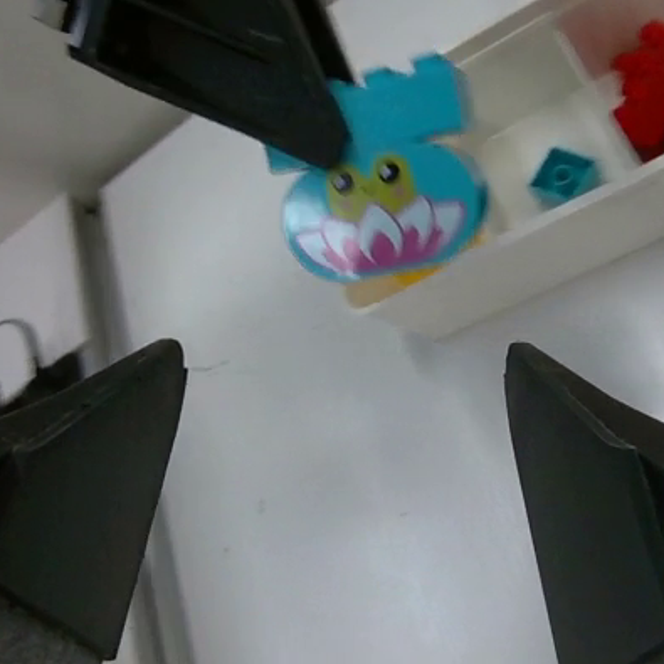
**Left or right: which way must the jaws travel to line up with the small square cyan lego @ (567, 173)?**
right

**Approach-axis distance from fingertips to the small square cyan lego @ (567, 173), please.**
about 23.3 centimetres

